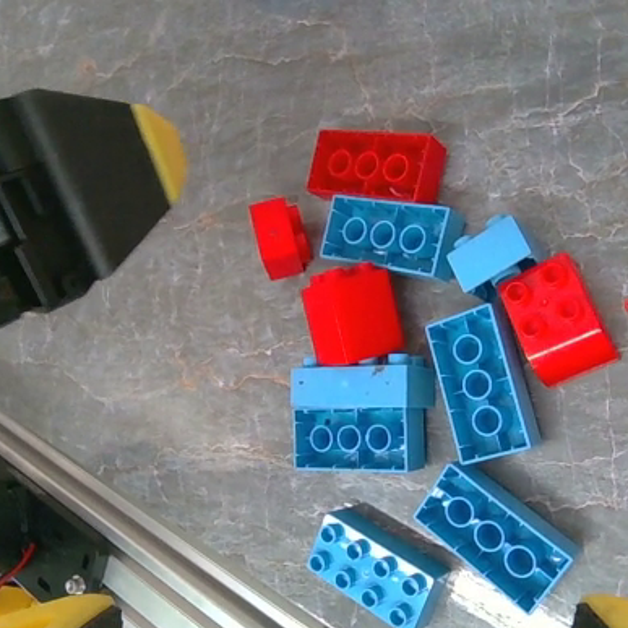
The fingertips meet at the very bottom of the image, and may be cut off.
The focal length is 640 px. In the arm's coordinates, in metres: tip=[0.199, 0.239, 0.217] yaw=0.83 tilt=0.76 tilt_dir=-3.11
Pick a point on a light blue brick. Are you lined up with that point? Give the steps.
Light blue brick: pixel (398, 382)
Going straight down, the gripper lands at: (612, 494)
Gap right in the picture ≈ -0.081 m
Gap up in the picture ≈ 0.048 m
Picture right, in the arm's axes = (cos(yaw), sin(yaw)) = (cos(0.83), sin(0.83)) = (0.675, 0.738)
Picture up, in the arm's axes = (-sin(yaw), cos(yaw)) = (-0.738, 0.675)
Move = gap right · picture right + gap up · picture up = -0.081 · (0.675, 0.738) + 0.048 · (-0.738, 0.675) = (-0.090, -0.027) m
Target = tip + move = (0.199, 0.239) + (-0.090, -0.027) = (0.109, 0.212) m
Length of the move = √((-0.090)² + (-0.027)²) = 0.094 m
Lined up (within 0.02 m)? 0.094 ≥ 0.02, so no
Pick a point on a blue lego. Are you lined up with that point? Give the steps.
Blue lego: pixel (492, 531)
Going straight down, the gripper lands at: (612, 494)
Gap right in the picture ≈ -0.045 m
Gap up in the picture ≈ -0.017 m
Picture right, in the arm's axes = (cos(yaw), sin(yaw)) = (cos(0.83), sin(0.83)) = (0.675, 0.738)
Picture up, in the arm's axes = (-sin(yaw), cos(yaw)) = (-0.738, 0.675)
Move = gap right · picture right + gap up · picture up = -0.045 · (0.675, 0.738) + (-0.017) · (-0.738, 0.675) = (-0.018, -0.045) m
Target = tip + move = (0.199, 0.239) + (-0.018, -0.045) = (0.181, 0.194) m
Length of the move = √((-0.018)² + (-0.045)²) = 0.048 m
Lined up (within 0.02 m)? 0.048 ≥ 0.02, so no
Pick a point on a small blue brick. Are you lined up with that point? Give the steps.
Small blue brick: pixel (380, 572)
Going straight down, the gripper lands at: (612, 494)
Gap right in the picture ≈ -0.099 m
Gap up in the picture ≈ -0.040 m
Picture right, in the arm's axes = (cos(yaw), sin(yaw)) = (cos(0.83), sin(0.83)) = (0.675, 0.738)
Picture up, in the arm's axes = (-sin(yaw), cos(yaw)) = (-0.738, 0.675)
Move = gap right · picture right + gap up · picture up = -0.099 · (0.675, 0.738) + (-0.040) · (-0.738, 0.675) = (-0.037, -0.100) m
Target = tip + move = (0.199, 0.239) + (-0.037, -0.100) = (0.162, 0.139) m
Length of the move = √((-0.037)² + (-0.100)²) = 0.107 m
Lined up (within 0.02 m)? 0.107 ≥ 0.02, so no
